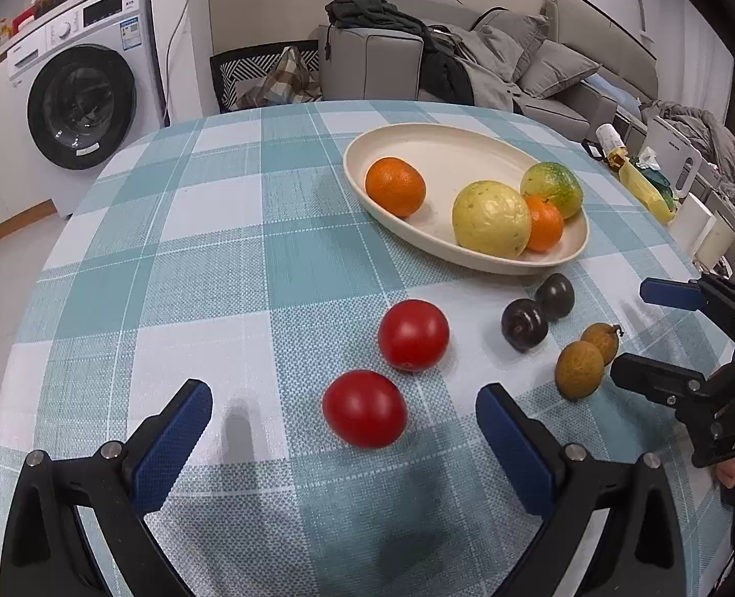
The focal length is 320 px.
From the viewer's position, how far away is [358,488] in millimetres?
108

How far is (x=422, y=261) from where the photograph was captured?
0.620ft

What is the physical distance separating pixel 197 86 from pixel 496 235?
3.658 feet

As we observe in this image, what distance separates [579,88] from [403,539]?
5.950 feet

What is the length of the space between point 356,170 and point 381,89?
2.581 ft

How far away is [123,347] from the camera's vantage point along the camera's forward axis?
131 millimetres

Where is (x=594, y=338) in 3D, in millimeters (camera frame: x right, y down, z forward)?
(123, 22, 137)

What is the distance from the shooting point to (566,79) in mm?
984

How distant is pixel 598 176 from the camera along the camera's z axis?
334 millimetres

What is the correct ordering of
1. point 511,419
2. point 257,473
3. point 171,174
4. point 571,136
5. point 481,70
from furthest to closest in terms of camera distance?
point 571,136 → point 481,70 → point 171,174 → point 257,473 → point 511,419

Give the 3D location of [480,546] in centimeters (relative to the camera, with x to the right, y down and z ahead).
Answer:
(4.8, 10.0, 9.2)

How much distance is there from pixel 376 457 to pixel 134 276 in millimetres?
176

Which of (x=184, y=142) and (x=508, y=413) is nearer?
(x=508, y=413)

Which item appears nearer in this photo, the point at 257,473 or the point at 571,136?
the point at 257,473

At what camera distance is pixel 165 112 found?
785mm

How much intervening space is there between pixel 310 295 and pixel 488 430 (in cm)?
10.9

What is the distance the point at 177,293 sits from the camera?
0.515 feet

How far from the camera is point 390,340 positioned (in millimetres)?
127

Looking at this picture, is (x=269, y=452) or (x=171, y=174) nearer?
(x=269, y=452)

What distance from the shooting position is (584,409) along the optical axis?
0.434ft

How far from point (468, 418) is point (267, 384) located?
0.09 meters

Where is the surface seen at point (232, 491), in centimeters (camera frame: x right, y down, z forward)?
(-5.1, 7.7, 10.0)

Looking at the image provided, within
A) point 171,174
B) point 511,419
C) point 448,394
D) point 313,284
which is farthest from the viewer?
point 171,174
